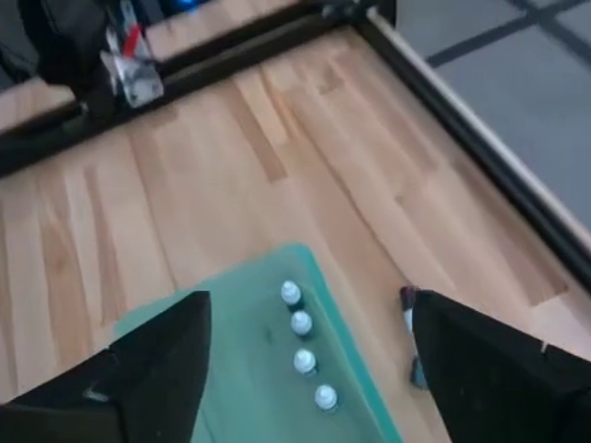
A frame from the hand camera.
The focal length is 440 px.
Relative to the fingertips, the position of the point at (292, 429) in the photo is lower.
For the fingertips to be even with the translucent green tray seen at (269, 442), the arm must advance 19.8 centimetres.
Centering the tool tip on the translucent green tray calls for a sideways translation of 2.0 centimetres left.
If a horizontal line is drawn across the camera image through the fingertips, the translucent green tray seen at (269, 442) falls below it.
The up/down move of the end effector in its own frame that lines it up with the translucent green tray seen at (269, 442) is 24.3 centimetres down.
